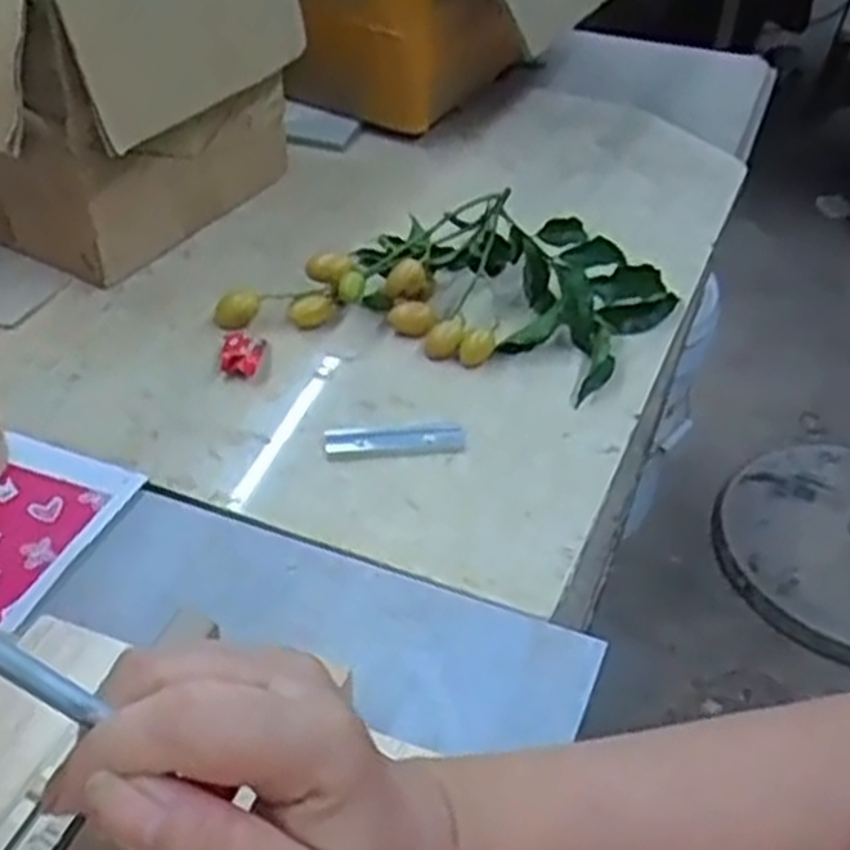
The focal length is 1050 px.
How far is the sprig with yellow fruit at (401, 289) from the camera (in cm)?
67.9
